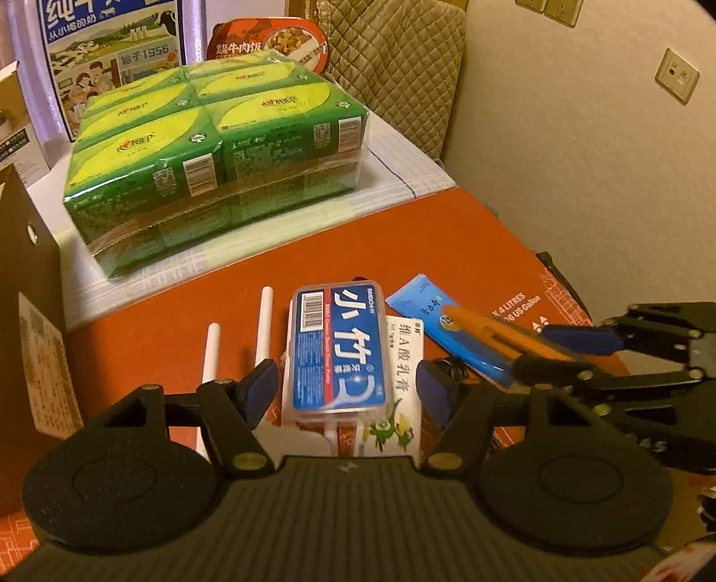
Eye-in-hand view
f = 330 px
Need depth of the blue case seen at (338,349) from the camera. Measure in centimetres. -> 18.0 centimetres
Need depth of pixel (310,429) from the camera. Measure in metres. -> 0.184 metres
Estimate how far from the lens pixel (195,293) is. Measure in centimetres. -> 25.5 centimetres
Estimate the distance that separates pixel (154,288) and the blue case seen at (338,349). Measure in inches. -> 6.9 inches
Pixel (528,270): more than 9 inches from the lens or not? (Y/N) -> Y
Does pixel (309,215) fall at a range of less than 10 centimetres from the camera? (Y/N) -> N
